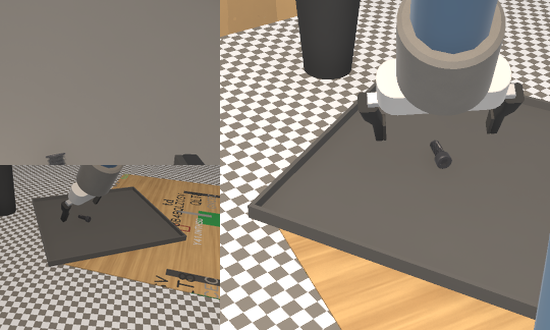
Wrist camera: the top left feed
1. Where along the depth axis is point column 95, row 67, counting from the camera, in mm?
Depth: 149 millimetres.
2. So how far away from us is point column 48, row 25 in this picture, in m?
About 0.148 metres from the camera.
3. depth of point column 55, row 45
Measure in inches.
The camera is 5.8 inches from point column 55, row 45.
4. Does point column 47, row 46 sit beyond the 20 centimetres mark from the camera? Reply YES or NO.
NO
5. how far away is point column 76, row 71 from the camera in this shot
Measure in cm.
Around 14.7 centimetres.
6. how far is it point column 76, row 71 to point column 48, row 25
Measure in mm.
Straight line: 24 millimetres.
